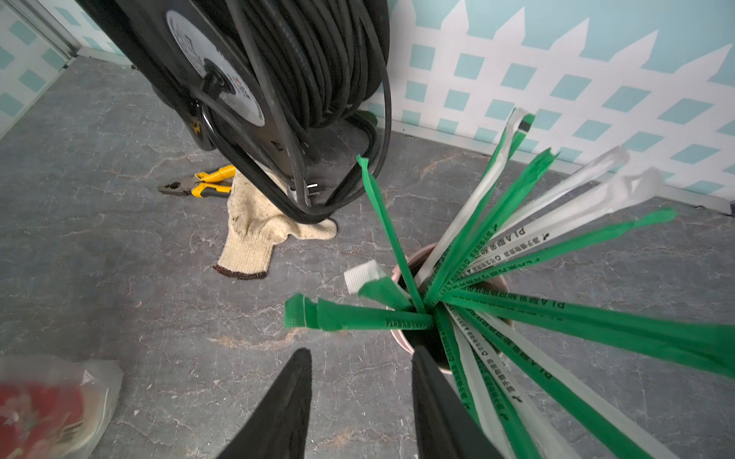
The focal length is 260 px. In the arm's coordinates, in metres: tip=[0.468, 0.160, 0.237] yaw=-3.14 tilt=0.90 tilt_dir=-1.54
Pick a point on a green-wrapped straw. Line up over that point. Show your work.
Green-wrapped straw: at (519, 431)
Spot straight below the gripper: (368, 356)
Offset right in the image: about 0.076 m
Offset up in the image: about -0.027 m
Image right, in the arm's axes = (cos(yaw), sin(yaw)) = (cos(-3.14), sin(-3.14)) = (-1.000, -0.002)
Image up, in the arm's axes = (-sin(yaw), cos(yaw)) = (0.002, -1.000)
Move = offset right * image right + offset up * image up = 0.076 * (-1.000, -0.002) + (-0.027) * (0.002, -1.000) = (-0.076, 0.027) m
New position = tip + move = (0.468, 0.160) + (-0.076, 0.027) = (0.392, 0.187) m
Length of the move = sqrt((-0.076)^2 + 0.027^2) = 0.081 m
Lined up before moving (within 0.02 m)? 0.081 >= 0.02, so no
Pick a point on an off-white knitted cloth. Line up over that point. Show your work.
Off-white knitted cloth: at (258, 223)
Spot straight below the gripper: (368, 356)
Offset right in the image: about -0.150 m
Offset up in the image: about 0.151 m
Image right, in the arm's axes = (cos(yaw), sin(yaw)) = (cos(-3.14), sin(-3.14)) = (-1.000, -0.002)
Image up, in the arm's axes = (-sin(yaw), cos(yaw)) = (0.002, -1.000)
Move = offset right * image right + offset up * image up = -0.150 * (-1.000, -0.002) + 0.151 * (0.002, -1.000) = (0.150, -0.151) m
New position = tip + move = (0.468, 0.160) + (0.150, -0.151) = (0.618, 0.009) m
Length of the move = sqrt(0.150^2 + (-0.151)^2) = 0.213 m
Lined up before moving (within 0.02 m)? 0.213 >= 0.02, so no
